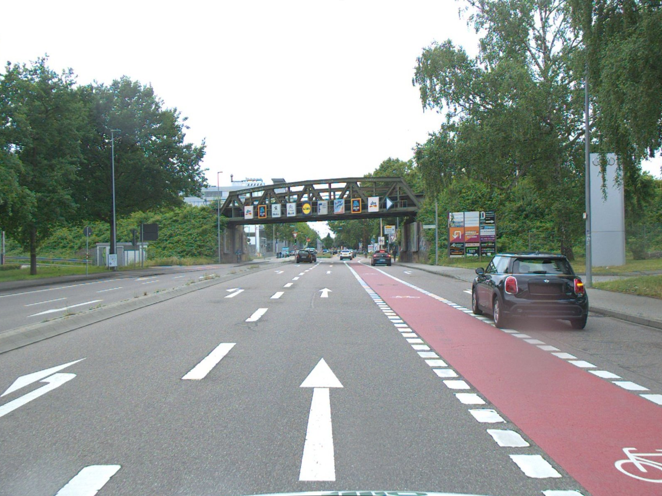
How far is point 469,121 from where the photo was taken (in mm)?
36252

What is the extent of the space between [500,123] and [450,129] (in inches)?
216

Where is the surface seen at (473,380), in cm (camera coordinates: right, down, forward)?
(168, 149, 786)

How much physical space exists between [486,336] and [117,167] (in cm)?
4678

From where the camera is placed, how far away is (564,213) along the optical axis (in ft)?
120

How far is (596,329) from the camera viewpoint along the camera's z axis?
479 inches

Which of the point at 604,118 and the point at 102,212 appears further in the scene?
the point at 102,212

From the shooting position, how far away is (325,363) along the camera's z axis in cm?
891

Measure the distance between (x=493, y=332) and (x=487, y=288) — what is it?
1987mm

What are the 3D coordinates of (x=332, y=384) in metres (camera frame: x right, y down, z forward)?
(0.02, 1.47, 7.55)

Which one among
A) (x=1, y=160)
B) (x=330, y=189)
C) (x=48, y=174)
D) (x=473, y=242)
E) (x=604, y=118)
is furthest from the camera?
(x=330, y=189)

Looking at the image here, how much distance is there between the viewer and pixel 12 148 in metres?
43.9

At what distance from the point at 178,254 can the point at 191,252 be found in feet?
5.06

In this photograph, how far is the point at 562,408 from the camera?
21.5 ft

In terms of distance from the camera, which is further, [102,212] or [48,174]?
[102,212]

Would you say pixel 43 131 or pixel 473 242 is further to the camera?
pixel 473 242

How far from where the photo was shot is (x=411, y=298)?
20.1 m

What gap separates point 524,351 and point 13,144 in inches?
1658

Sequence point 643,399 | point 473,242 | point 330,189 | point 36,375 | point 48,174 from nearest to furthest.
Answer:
point 643,399 → point 36,375 → point 48,174 → point 473,242 → point 330,189

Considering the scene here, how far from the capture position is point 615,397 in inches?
275

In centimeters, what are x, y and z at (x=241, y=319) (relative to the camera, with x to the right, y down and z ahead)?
(-190, 145, 1421)

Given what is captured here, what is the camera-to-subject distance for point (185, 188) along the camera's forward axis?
5462cm

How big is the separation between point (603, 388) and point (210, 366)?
4.77 metres
